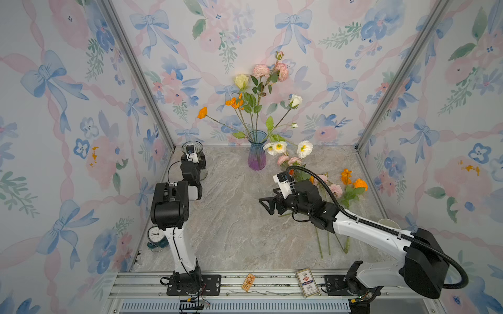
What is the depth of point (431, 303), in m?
0.726
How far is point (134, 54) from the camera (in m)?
0.842
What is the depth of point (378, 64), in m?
0.881
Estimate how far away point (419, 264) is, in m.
0.405
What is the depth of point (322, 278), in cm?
78.7
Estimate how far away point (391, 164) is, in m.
0.989
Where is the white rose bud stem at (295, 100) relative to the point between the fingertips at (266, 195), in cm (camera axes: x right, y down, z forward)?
12.7, -39.6, 4.5
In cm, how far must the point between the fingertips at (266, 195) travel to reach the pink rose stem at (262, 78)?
54.4
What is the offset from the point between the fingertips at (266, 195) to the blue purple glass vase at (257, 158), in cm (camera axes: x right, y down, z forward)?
-3.1, -16.0, 30.2
